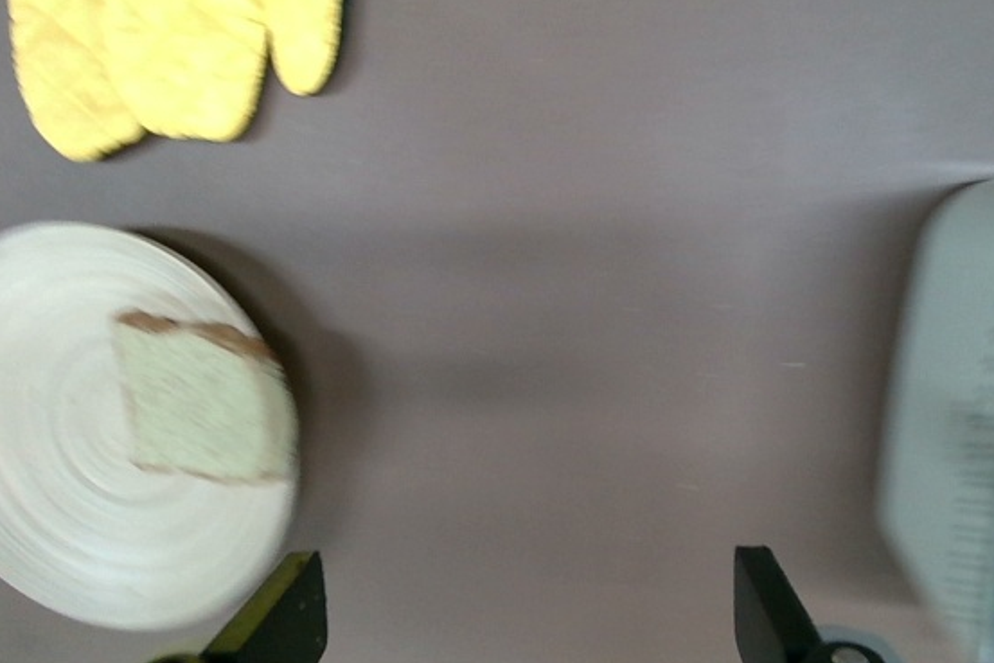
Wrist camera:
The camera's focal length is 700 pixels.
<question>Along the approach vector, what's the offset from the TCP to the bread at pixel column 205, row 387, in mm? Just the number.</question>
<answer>307</answer>
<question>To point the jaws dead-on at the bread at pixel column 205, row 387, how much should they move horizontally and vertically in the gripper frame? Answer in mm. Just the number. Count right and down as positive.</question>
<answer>-238, 29</answer>
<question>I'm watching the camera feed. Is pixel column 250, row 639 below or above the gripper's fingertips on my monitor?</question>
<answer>below</answer>
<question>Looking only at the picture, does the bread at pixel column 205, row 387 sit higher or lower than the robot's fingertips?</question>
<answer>higher</answer>
